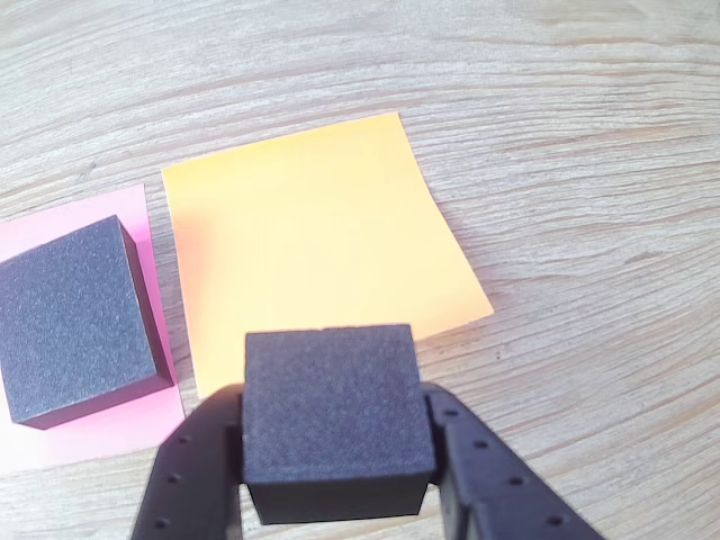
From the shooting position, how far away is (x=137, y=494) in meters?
0.215

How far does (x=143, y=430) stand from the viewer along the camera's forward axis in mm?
224

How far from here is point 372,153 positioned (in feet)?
0.958

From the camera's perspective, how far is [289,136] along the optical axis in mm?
295

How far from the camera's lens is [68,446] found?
8.60 inches

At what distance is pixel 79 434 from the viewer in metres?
0.220

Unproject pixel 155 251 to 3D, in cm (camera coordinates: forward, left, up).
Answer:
(27.1, 10.8, 0.2)

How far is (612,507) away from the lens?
0.714 ft

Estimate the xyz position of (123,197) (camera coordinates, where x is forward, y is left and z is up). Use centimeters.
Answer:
(28.6, 13.7, 3.5)

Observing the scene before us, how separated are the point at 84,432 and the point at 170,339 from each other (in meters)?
0.070

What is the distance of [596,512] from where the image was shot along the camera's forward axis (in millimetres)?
218

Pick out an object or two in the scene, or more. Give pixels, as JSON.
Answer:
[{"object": "orange paper square", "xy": [315, 236]}]
